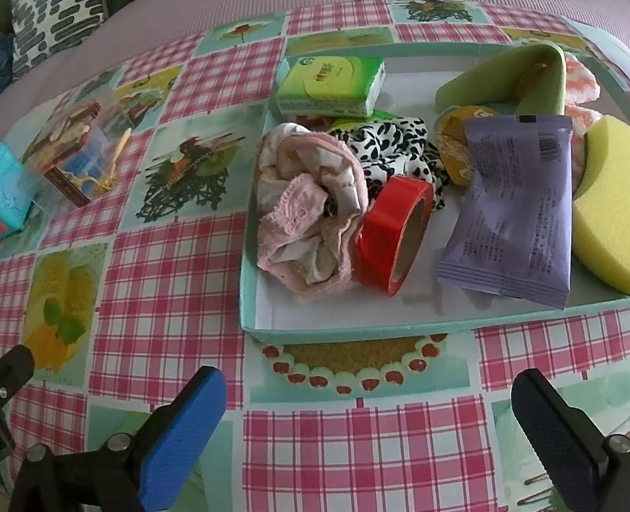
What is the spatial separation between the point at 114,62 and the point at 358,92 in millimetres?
536

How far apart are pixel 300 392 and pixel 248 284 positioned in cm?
6.0

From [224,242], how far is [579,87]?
10.89 inches

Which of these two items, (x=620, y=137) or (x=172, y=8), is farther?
(x=172, y=8)

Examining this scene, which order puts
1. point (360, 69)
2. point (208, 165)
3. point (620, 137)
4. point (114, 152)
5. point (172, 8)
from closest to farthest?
point (620, 137) < point (360, 69) < point (208, 165) < point (114, 152) < point (172, 8)

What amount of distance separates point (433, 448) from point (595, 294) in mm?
126

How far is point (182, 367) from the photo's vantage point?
0.602 feet

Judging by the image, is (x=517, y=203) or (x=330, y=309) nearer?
(x=517, y=203)

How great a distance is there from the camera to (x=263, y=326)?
177 mm

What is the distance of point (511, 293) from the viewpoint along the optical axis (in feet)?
0.446

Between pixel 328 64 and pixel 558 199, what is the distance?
0.166 m

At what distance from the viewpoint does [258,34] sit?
13.78 inches

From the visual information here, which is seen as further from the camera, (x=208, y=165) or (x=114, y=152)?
(x=114, y=152)

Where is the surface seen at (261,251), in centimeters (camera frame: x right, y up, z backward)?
(-2.6, 0.2, -16.4)

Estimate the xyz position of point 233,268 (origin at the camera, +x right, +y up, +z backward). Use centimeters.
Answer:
(-5.0, -0.7, -20.7)

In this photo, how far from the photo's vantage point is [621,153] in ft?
0.421

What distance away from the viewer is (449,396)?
0.483ft

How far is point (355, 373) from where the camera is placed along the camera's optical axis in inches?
6.42

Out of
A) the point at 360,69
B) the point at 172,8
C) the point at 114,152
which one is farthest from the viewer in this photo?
the point at 172,8

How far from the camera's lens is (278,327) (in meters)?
0.181

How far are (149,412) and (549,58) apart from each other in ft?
1.006

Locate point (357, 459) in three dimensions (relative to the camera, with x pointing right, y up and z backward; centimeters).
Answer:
(1.7, -9.6, -14.1)

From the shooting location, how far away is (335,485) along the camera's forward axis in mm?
136
